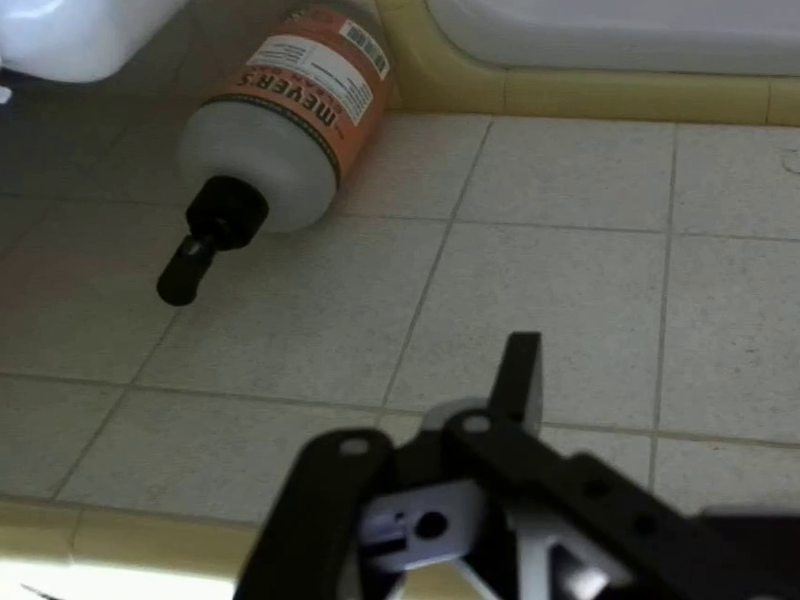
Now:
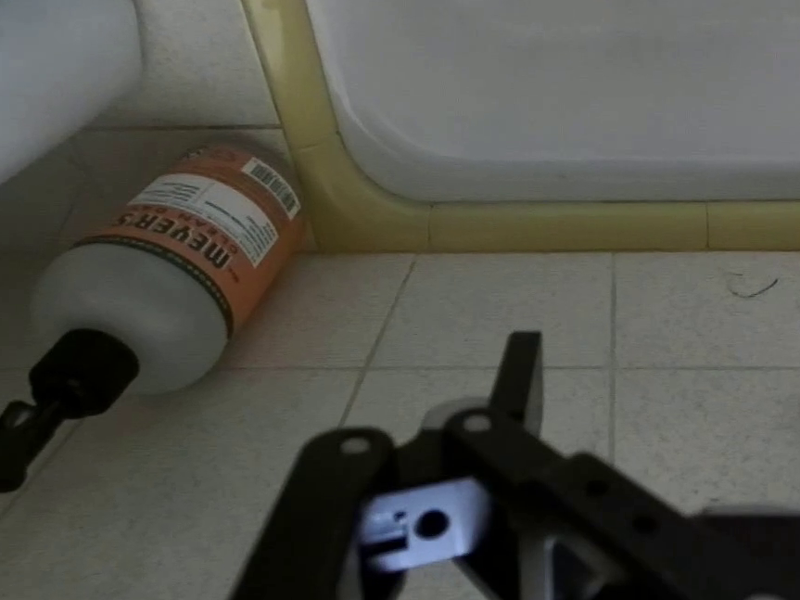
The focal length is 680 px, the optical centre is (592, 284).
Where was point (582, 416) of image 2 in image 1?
[640, 274]
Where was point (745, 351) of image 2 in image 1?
[792, 224]
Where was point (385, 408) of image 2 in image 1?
[471, 257]
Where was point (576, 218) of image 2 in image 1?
[643, 88]
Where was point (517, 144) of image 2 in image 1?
[591, 10]
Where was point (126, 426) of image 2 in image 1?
[257, 258]
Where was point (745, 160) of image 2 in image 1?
out of view
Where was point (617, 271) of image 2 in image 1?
[679, 142]
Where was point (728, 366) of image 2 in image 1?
[774, 238]
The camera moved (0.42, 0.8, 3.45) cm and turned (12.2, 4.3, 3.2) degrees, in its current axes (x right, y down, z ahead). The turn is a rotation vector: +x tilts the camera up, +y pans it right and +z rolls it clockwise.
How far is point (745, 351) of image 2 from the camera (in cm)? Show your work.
Match in image 1: (792, 224)
Lens distortion: small
Corrected for the turn = (792, 224) rotated by (-12.2, -4.3, -3.2) degrees = (738, 360)
Disparity in y = 360 - 351 = 9 px, too small to triangulate
Estimated depth ≈ 30.3 cm
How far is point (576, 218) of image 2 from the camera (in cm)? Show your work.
Match in image 1: (643, 88)
Lens distortion: small
Corrected for the turn = (643, 88) rotated by (-12.2, -4.3, -3.2) degrees = (584, 237)
Disparity in y = 237 - 218 = 19 px
Pixels from centre = 237 - 284 = -47 px
Depth = (focal length · move down - pixels from centre · move ahead) / disparity = (680 · 0.8 - (-47) · 3.45) / 19 = (544 - (-162.15)) / 19 = 706.15 / 19 = 37.2 cm
